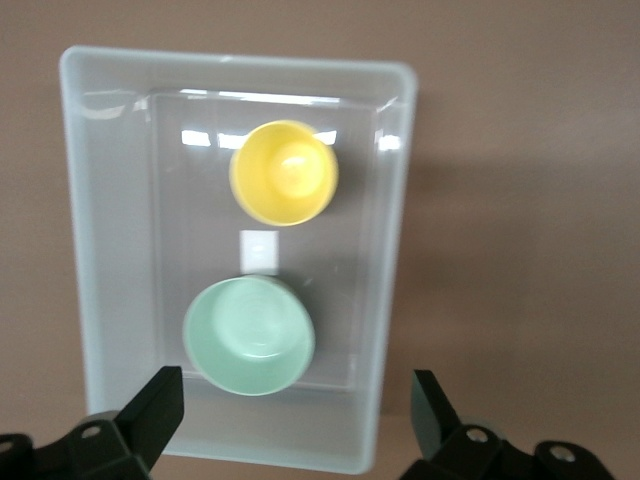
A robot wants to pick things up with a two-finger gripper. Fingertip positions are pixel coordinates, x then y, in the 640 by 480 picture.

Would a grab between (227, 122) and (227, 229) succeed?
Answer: No

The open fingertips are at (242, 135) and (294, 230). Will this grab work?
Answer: Yes

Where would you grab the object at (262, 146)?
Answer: [[274, 117], [301, 226]]

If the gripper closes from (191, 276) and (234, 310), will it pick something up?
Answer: Yes

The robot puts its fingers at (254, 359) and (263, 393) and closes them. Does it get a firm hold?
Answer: No

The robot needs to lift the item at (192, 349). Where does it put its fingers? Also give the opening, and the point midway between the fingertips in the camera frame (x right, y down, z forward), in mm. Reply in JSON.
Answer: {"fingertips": [[286, 345], [316, 360]], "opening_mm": 34, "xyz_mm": [-22, 110, 391]}

